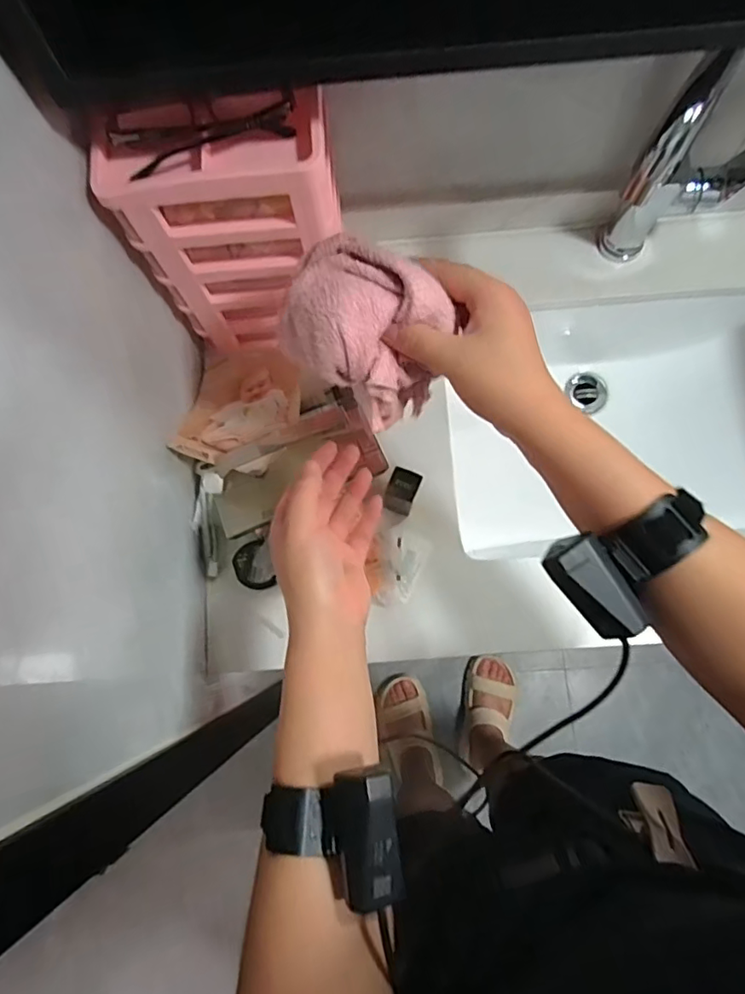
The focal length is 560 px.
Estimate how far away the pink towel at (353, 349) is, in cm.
39.9
